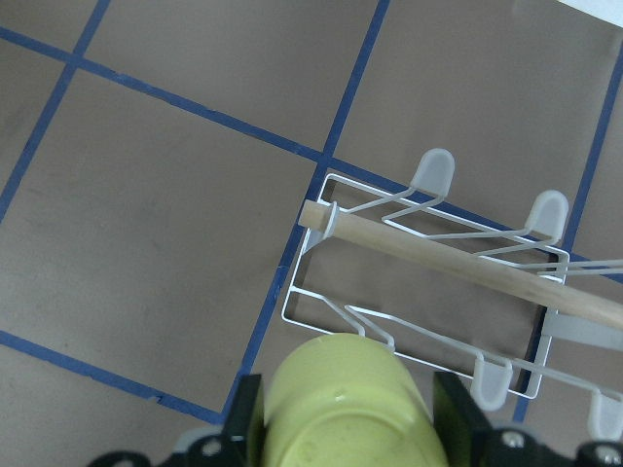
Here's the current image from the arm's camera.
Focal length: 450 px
- What distance separates the spot at pixel <78, 86> from the spot at pixel <25, 194> (inches)? Round it.
- Best guess: 4 inches.
- Camera-to-spot at pixel <423, 209> range (inches)? Round it.
- Roughly 16 inches.
- How far off is the spot at pixel <218, 291> from whoever took this picture (inches)? Round it.
- It's about 15 inches away.
- Please tell me the depth of the spot at pixel <531, 22> as seen from the camera. In inches, please. Round it.
- Depth: 17 inches.
- Does the spot at pixel <355, 259> lie beyond 9 inches of the camera?
- yes
- The spot at pixel <25, 194> is less than 10 inches from camera, true?
- no
